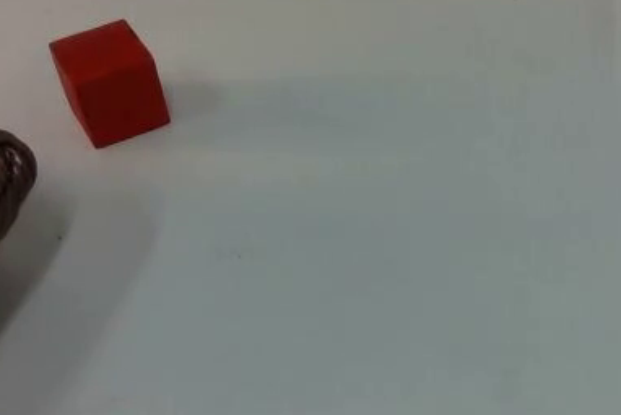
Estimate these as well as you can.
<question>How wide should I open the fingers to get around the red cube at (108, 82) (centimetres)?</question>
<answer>5.4 centimetres</answer>
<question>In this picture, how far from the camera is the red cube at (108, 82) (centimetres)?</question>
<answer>58.0 centimetres</answer>
